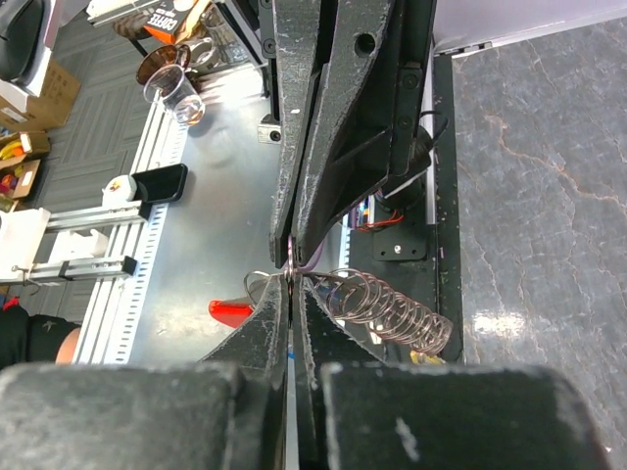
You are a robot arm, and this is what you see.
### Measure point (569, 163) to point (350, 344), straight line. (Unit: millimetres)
approximately 552 millimeters

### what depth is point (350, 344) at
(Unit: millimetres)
approximately 88 millimeters

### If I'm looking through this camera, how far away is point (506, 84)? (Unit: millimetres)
approximately 611 millimeters

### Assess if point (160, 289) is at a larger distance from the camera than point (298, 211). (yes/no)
yes

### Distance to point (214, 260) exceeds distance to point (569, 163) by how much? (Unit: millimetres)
approximately 140 millimeters

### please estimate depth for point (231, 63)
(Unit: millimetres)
approximately 868 millimeters

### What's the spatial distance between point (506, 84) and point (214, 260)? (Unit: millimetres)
approximately 508 millimeters

